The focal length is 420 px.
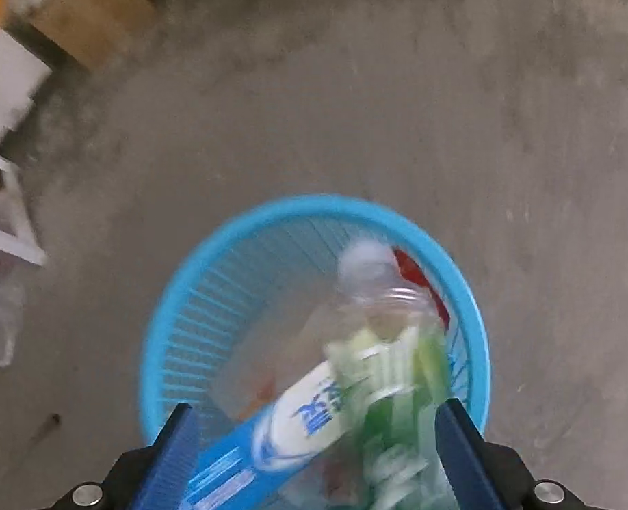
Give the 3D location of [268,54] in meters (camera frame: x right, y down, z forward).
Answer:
(-0.089, -0.399, 0.768)

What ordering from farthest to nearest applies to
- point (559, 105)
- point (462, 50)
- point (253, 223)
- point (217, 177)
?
point (217, 177) → point (462, 50) → point (559, 105) → point (253, 223)

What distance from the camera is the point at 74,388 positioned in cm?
68.0

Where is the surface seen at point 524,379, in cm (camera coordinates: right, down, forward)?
(23.2, 13.2, 40.9)

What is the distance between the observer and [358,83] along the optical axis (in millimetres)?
646

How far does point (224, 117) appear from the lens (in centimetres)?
74.6

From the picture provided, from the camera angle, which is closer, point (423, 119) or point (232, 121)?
point (423, 119)

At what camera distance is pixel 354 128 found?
61.5 centimetres

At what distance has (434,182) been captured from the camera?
53.4cm

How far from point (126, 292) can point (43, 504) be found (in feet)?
1.640

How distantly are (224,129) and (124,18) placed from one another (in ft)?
2.358

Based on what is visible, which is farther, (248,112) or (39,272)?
(39,272)

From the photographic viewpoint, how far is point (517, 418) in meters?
0.397

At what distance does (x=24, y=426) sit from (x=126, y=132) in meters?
0.702

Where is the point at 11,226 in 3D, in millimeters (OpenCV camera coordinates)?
(-785, -99, 897)

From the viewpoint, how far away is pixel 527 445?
38.3cm

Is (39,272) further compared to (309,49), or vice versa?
(39,272)

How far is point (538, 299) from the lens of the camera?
1.419 ft

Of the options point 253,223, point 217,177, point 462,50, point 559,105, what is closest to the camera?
point 253,223

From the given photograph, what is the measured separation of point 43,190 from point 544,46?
119.4 cm

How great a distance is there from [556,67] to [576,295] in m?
0.356

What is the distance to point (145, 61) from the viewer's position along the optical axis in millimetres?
979

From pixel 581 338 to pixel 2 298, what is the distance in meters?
1.240
